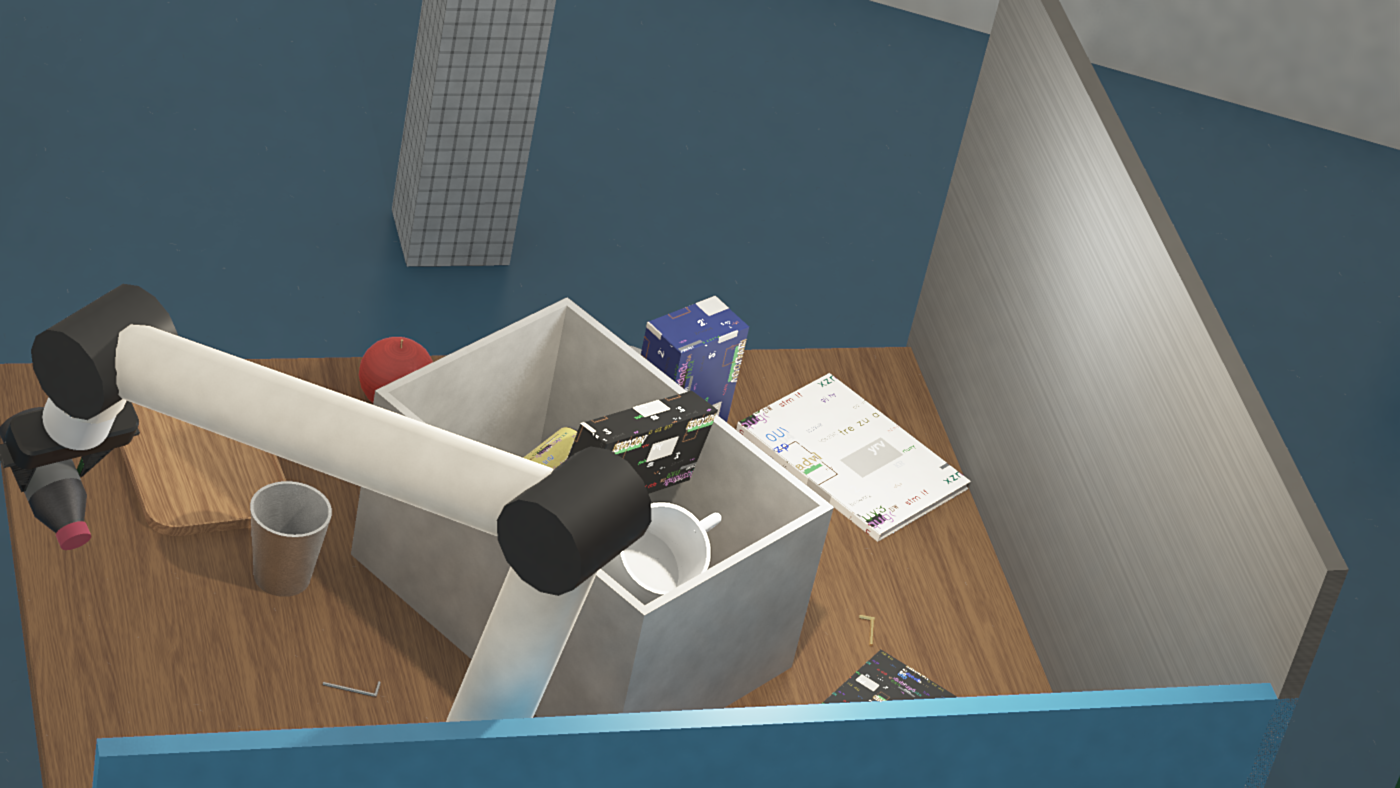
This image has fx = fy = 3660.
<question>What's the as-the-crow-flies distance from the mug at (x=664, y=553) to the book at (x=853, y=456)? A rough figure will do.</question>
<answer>0.4 metres</answer>
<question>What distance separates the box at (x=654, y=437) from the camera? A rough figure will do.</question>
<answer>3.5 metres</answer>
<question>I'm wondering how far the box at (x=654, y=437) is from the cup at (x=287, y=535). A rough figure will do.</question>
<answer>0.4 metres</answer>
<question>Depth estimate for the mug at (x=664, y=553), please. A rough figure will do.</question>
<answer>3.6 metres</answer>
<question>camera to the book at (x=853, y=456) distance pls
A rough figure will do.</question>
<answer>3.9 metres</answer>
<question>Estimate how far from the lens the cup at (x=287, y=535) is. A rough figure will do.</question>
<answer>3.6 metres</answer>
